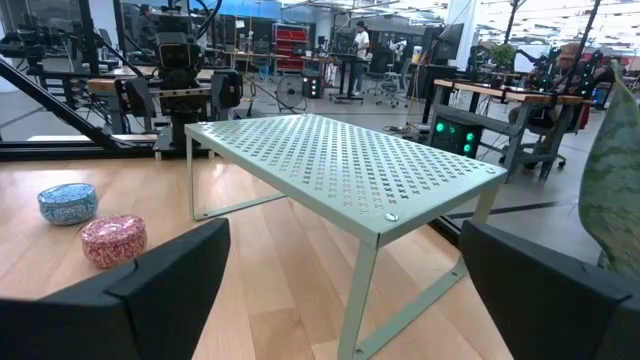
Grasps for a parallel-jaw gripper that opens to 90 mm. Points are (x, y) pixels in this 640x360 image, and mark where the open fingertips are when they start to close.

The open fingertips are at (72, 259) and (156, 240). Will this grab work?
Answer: Yes

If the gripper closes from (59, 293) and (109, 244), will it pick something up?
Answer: No

